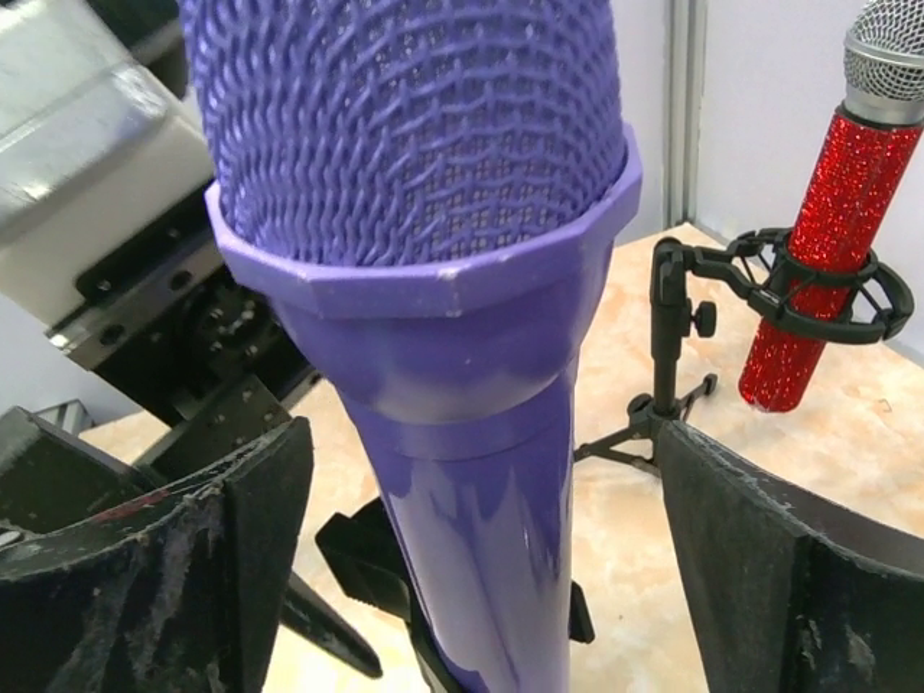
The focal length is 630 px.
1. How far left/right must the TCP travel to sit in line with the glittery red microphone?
17.2 cm right
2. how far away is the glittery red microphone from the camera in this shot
25.2 cm
